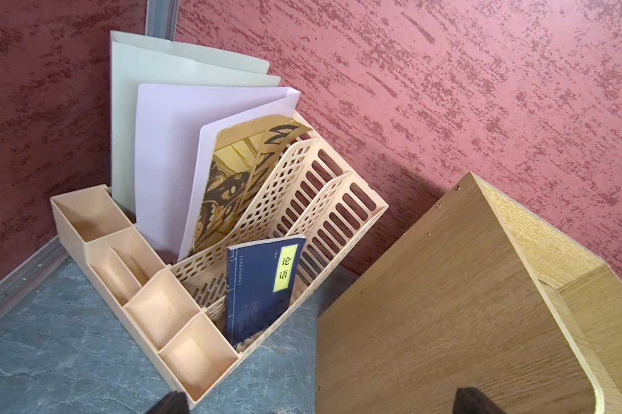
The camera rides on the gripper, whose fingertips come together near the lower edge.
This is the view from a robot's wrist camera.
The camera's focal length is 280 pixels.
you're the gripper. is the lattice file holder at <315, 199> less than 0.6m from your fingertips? yes
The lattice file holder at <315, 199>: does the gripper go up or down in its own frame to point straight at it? Move down.
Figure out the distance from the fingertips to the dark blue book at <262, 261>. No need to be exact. About 0.36m from the dark blue book at <262, 261>.
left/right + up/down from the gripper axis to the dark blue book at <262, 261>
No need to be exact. Move 0.09m to the left and 0.13m down.
